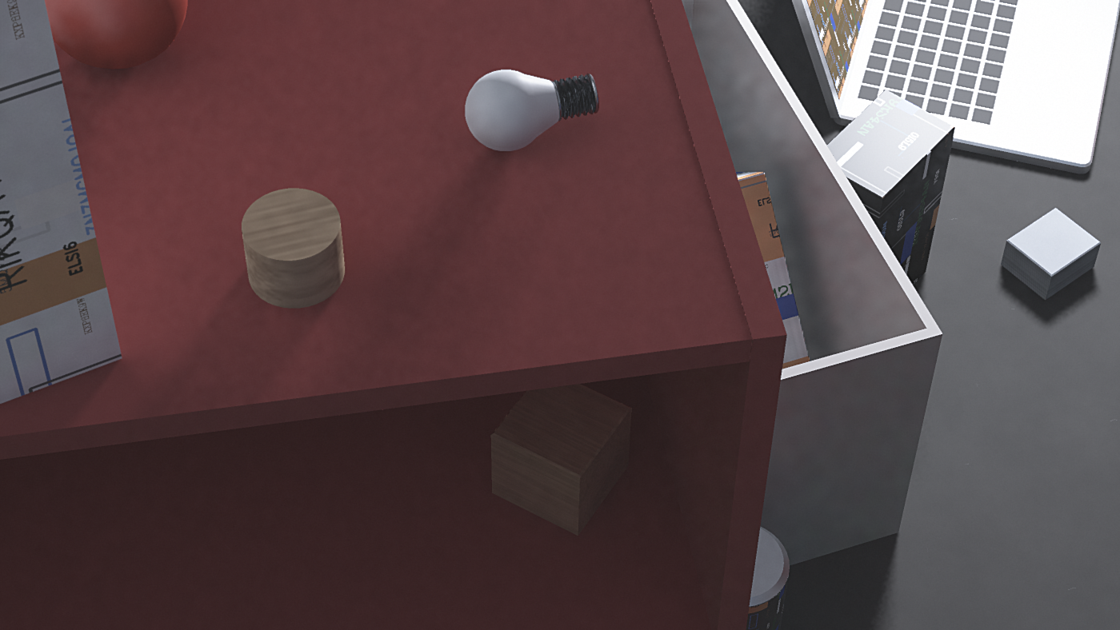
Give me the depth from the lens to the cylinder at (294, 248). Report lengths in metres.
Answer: That's 0.84 meters.
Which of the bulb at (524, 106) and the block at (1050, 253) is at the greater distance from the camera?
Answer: The block, by depth.
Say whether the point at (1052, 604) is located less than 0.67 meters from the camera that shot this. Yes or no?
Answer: No
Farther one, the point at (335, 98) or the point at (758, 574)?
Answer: Looks like the point at (758, 574).
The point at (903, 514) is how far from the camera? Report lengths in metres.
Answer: Around 1.60 meters.
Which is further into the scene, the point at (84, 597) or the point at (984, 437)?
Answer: The point at (984, 437) is more distant.
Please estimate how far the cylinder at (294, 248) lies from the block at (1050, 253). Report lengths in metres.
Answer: 1.01 meters or so.
